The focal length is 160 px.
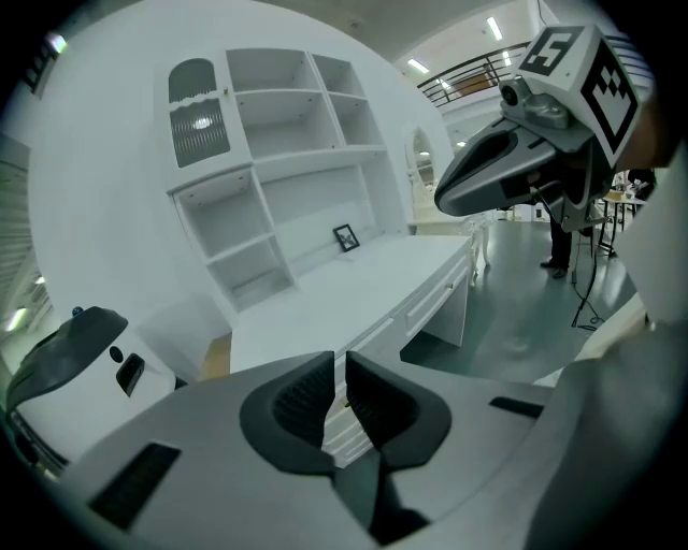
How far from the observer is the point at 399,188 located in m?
0.877

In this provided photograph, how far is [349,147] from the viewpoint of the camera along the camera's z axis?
2.139 ft

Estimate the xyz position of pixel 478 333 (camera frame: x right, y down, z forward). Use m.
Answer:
(1.005, 0.447, 0.963)

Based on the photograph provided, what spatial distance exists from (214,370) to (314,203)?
0.908 m

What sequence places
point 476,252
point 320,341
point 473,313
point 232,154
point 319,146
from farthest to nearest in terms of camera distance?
point 476,252 > point 473,313 > point 319,146 > point 232,154 > point 320,341

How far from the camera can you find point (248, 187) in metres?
0.607

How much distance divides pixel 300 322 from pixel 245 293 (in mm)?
447

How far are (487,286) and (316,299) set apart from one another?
1770 millimetres

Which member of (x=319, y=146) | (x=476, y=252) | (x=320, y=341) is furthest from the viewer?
(x=476, y=252)

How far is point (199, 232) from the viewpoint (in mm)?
495

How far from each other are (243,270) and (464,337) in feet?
4.884

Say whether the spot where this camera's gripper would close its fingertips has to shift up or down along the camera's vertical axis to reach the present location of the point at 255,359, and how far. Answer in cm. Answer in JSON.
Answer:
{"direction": "down", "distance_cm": 15.9}

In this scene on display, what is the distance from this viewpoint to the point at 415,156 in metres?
1.295

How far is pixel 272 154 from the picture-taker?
2.253 feet

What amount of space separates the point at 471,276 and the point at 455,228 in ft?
2.254

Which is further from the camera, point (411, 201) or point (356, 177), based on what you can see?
point (411, 201)

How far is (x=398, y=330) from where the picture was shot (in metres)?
0.414

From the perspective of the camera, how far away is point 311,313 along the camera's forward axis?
0.478 metres

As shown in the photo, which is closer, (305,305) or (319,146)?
(305,305)

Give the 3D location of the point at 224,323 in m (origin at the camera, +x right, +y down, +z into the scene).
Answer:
(-0.612, 0.260, 0.709)

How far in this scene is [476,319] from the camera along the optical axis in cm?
108.0

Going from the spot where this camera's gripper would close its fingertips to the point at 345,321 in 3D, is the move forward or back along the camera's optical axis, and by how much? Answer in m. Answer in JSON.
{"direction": "forward", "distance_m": 0.289}

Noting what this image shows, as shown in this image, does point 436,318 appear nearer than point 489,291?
Yes

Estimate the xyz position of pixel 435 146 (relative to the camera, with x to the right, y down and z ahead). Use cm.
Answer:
(109.2, -149.9, 147.8)

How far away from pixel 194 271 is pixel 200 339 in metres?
0.360

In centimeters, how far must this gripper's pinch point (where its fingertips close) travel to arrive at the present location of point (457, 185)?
15.0

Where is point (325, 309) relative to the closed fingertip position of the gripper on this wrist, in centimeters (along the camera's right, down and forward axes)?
(-6.2, 5.6, 36.6)
